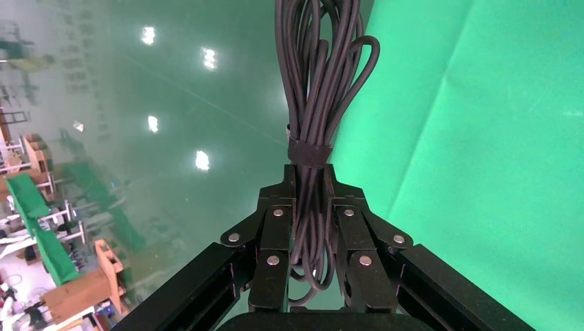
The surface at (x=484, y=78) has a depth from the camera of 31.3 centimetres.
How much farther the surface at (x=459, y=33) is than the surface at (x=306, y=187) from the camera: 16.1 centimetres.
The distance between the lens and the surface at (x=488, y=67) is 30.8 centimetres.
